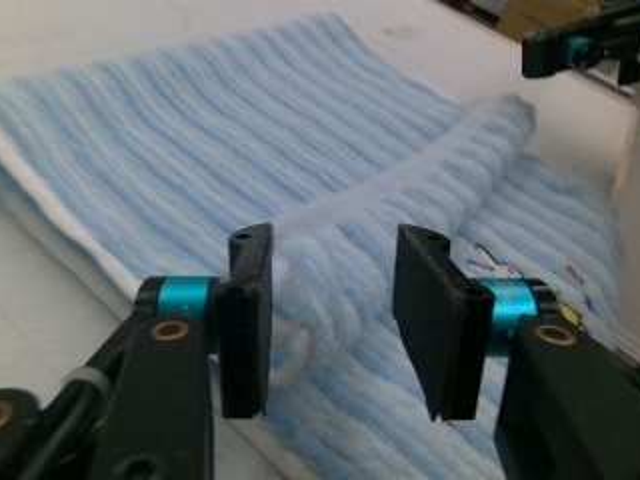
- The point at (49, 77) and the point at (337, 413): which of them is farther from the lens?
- The point at (49, 77).
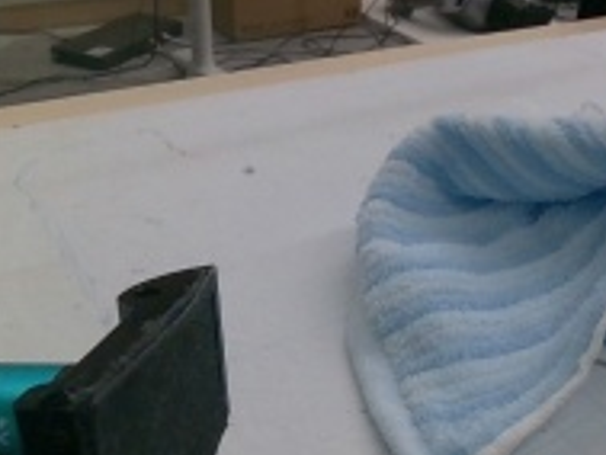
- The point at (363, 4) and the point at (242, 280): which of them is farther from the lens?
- The point at (363, 4).
